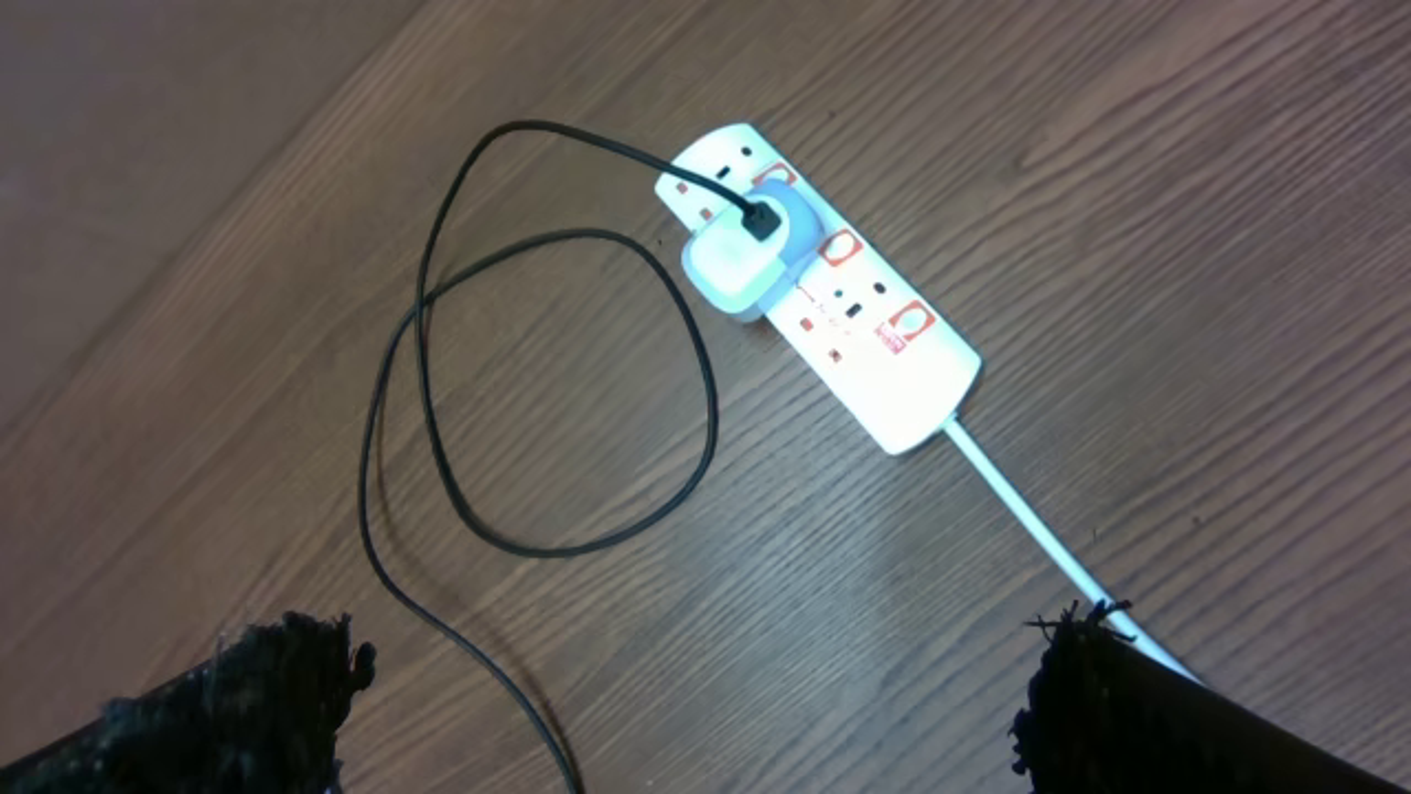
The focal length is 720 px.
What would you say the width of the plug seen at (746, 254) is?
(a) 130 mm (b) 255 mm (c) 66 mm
(c) 66 mm
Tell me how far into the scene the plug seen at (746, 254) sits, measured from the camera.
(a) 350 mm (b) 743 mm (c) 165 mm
(a) 350 mm
